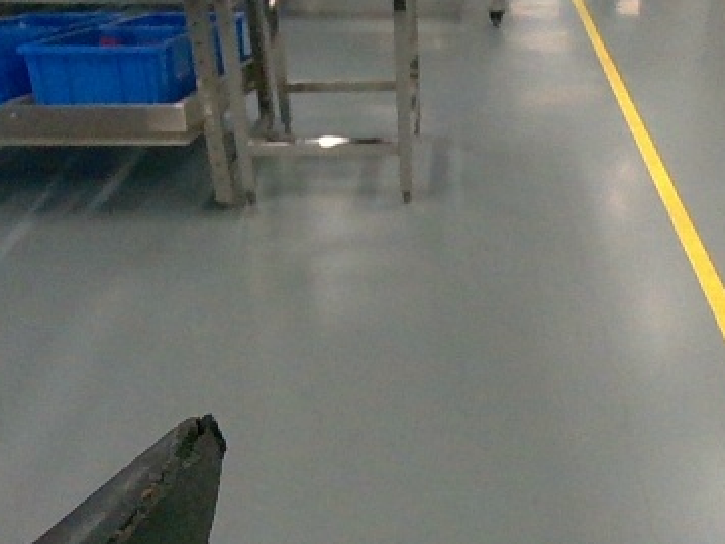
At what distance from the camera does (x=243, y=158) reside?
2.425 metres

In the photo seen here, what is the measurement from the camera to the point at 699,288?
1.945 metres

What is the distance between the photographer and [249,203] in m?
2.501

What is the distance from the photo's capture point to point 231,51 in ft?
7.399

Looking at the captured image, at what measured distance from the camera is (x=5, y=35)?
8.586 ft
